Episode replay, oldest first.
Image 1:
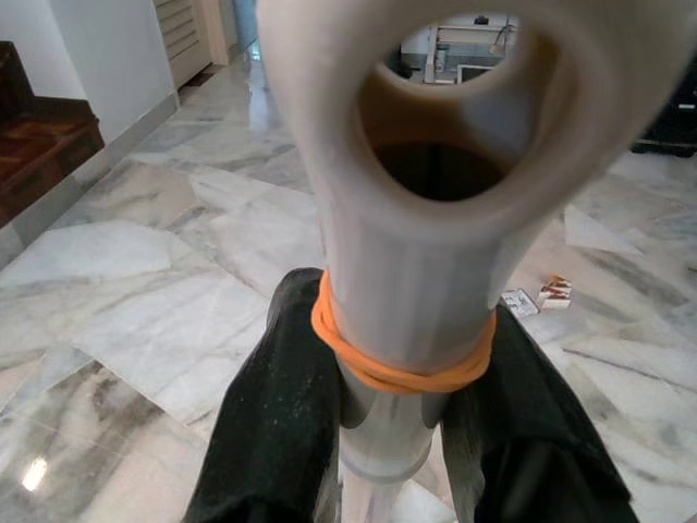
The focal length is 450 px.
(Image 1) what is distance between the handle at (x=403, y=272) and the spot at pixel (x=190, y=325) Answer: The distance is about 42.5 inches.
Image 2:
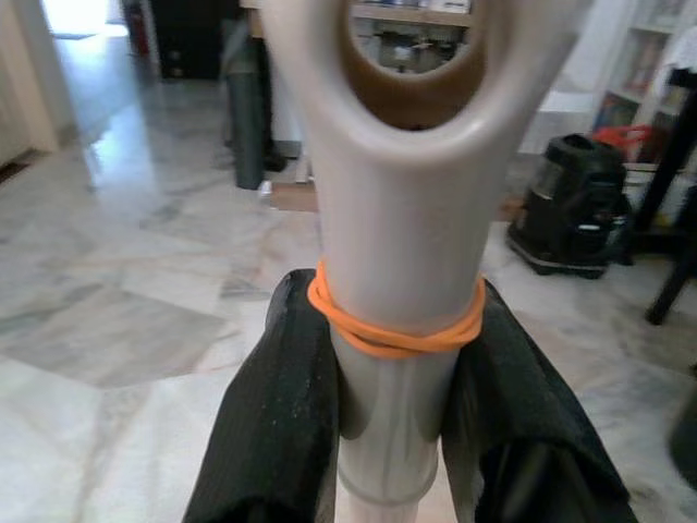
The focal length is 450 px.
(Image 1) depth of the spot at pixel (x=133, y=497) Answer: It's 30.4 inches away.
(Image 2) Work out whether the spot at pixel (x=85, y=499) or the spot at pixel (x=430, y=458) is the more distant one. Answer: The more distant is the spot at pixel (x=85, y=499).
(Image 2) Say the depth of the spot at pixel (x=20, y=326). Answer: It's about 43.9 inches away.
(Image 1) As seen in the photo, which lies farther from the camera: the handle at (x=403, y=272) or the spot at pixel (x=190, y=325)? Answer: The spot at pixel (x=190, y=325) lies farther out.
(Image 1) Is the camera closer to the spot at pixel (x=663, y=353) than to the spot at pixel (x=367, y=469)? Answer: No
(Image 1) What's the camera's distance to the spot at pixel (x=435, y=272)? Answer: Looks like 3.0 inches.
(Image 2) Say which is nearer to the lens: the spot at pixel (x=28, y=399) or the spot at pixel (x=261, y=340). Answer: Closer: the spot at pixel (x=261, y=340)
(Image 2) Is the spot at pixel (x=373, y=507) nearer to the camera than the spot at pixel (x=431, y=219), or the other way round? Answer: The spot at pixel (x=431, y=219) sits closer.
